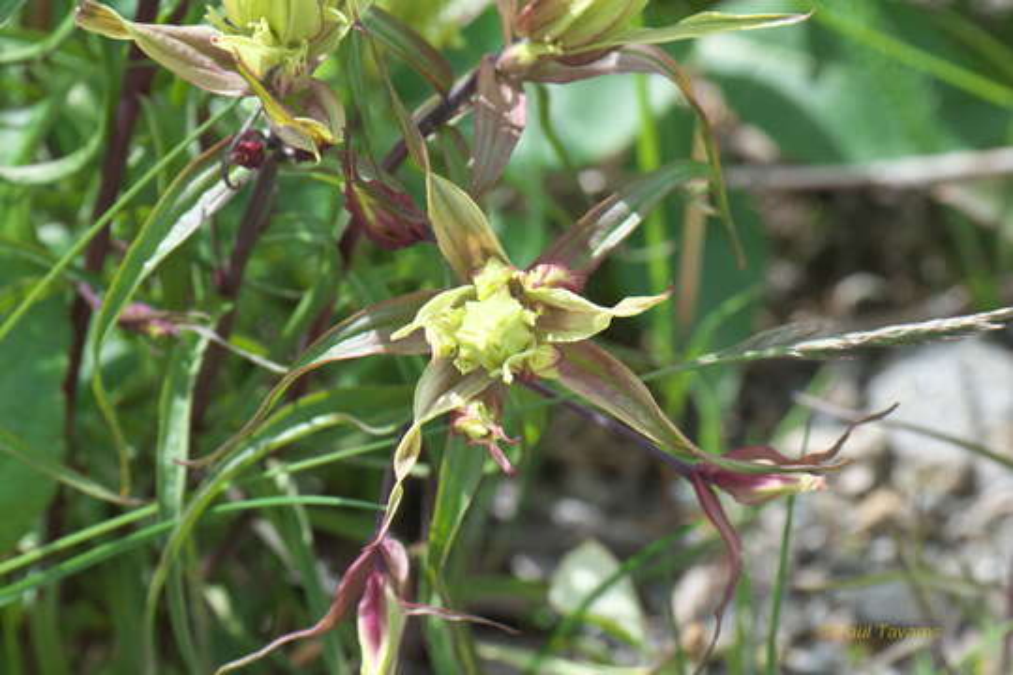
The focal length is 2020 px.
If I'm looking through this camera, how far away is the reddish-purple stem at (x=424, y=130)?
Roughly 324 millimeters.

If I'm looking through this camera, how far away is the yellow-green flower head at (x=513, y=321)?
Roughly 289 millimeters.

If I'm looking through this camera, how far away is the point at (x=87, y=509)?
Roughly 426 millimeters.

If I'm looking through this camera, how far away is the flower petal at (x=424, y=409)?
Roughly 288 millimeters.

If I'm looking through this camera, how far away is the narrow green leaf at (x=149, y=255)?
Roughly 310 millimeters.

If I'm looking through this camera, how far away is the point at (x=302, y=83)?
Roughly 296 millimeters.

